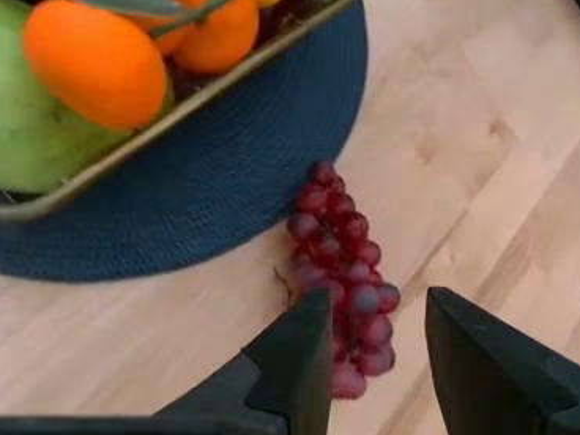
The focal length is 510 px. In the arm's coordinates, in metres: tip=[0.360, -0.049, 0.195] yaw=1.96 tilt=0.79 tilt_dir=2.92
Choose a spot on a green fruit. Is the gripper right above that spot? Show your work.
Green fruit: pixel (2, 128)
Where the gripper would land: (166, 344)
Offset right in the picture ≈ -0.082 m
Offset up in the picture ≈ 0.066 m
Picture right, in the arm's axes = (cos(yaw), sin(yaw)) = (cos(1.96), sin(1.96)) = (-0.379, 0.925)
Picture up, in the arm's axes = (-sin(yaw), cos(yaw)) = (-0.925, -0.379)
Move = offset right × picture right + offset up × picture up = -0.082 × (-0.379, 0.925) + 0.066 × (-0.925, -0.379) = (-0.030, -0.101) m
New position = tip + move = (0.360, -0.049) + (-0.030, -0.101) = (0.330, -0.150) m
Distance to move = √((-0.030)² + (-0.101)²) = 0.105 m
Lined up (within 0.02 m)? 0.105 ≥ 0.02, so no
